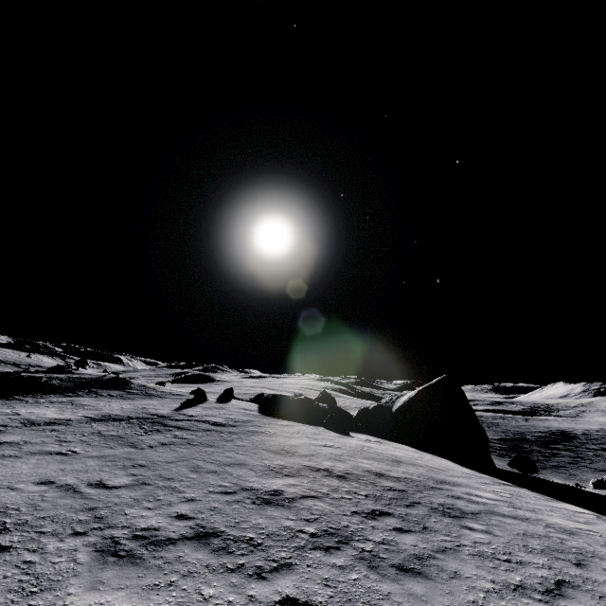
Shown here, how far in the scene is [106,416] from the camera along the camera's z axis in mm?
21328

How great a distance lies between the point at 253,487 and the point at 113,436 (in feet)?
33.7

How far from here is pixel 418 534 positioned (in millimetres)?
7980

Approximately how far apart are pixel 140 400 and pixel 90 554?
26.0 meters

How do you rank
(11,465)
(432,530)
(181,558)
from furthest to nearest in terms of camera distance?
(11,465) → (432,530) → (181,558)

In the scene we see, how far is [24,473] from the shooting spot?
10266 millimetres

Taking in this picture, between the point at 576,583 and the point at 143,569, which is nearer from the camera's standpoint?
the point at 143,569

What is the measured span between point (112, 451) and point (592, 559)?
660 inches

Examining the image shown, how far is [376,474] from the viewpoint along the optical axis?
12.9m

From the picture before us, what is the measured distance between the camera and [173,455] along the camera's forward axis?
1338cm

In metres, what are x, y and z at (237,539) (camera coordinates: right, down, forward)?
(-1.55, 5.58, 7.16)

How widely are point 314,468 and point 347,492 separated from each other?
2.71 m

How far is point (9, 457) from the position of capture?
1178cm

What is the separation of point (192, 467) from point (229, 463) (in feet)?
4.97

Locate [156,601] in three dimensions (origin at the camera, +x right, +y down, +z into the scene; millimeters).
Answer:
(-2461, 5026, 5098)

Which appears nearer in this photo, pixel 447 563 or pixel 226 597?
pixel 226 597

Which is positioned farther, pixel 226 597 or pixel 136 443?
pixel 136 443

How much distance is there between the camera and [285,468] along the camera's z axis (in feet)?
41.7

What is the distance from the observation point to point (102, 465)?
11.6 meters

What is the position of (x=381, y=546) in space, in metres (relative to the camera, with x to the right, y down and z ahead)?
(1.86, 5.81, 7.22)

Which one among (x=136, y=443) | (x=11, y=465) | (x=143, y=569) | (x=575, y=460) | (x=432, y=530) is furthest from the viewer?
(x=575, y=460)

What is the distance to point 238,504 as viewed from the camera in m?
9.02

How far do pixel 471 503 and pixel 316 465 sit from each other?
19.7 ft
